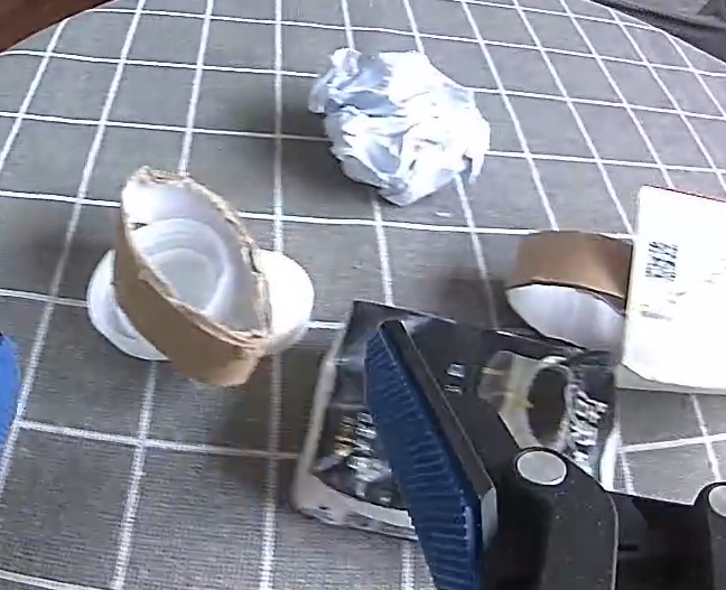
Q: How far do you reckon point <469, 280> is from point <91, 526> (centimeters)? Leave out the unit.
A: 13.1
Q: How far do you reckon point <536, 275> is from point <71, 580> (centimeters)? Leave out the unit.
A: 14.2
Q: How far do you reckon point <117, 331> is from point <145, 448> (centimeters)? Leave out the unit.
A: 3.3
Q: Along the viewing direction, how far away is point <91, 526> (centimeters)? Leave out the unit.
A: 14.7
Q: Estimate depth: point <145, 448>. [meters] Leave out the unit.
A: 0.163
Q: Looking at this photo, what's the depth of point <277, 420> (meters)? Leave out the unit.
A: 0.176
